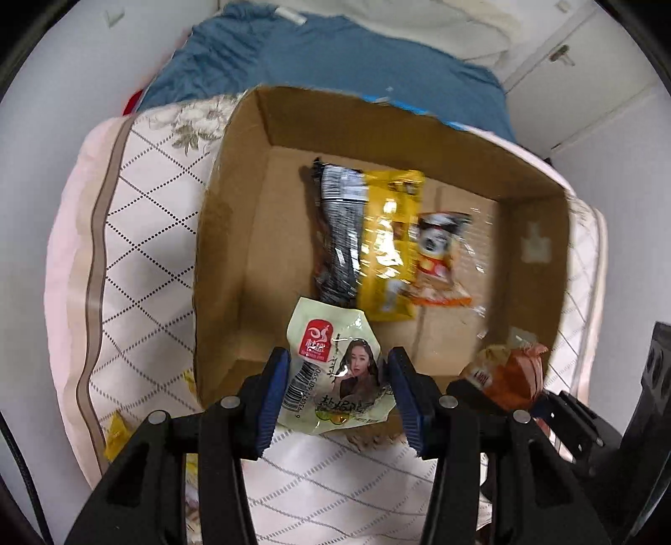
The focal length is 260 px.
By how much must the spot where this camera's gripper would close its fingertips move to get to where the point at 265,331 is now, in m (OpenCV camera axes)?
(-0.076, 0.015, 0.129)

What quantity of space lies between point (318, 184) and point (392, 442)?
11.44 inches

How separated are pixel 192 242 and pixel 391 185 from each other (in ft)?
0.74

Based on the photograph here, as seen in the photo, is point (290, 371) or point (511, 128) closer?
point (290, 371)

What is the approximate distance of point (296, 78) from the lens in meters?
0.66

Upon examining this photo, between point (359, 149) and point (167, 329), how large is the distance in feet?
0.89

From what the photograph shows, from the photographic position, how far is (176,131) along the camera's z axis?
228mm

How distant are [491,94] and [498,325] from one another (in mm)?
1201

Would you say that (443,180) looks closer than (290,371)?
No

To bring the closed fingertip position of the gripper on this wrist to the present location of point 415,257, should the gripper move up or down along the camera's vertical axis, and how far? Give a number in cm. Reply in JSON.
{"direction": "up", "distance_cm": 6.1}

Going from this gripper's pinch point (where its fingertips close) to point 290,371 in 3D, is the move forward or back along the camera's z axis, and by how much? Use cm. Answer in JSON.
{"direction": "back", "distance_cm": 2.7}

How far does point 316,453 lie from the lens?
22.8cm

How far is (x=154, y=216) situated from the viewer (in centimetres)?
23.4

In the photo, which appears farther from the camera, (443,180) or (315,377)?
(443,180)

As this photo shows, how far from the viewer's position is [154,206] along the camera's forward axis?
0.765 feet

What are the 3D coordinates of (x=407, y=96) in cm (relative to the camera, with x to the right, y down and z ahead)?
(25.2, -68.3, 72.6)

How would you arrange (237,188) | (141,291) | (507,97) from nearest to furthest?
(237,188)
(141,291)
(507,97)

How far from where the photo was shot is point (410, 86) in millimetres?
734

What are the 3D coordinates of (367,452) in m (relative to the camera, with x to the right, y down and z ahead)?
(0.033, 0.187, 0.241)

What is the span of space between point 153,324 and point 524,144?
243.6 centimetres

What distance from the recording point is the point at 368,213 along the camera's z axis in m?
0.23

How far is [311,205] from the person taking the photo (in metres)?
0.26

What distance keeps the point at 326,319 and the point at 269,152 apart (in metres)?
0.22

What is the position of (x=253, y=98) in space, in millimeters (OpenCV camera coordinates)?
(-65, -141, 150)

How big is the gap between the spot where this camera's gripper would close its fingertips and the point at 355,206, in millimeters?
143

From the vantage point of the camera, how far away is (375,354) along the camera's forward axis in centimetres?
10.5

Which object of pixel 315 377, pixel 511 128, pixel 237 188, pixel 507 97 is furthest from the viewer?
pixel 507 97
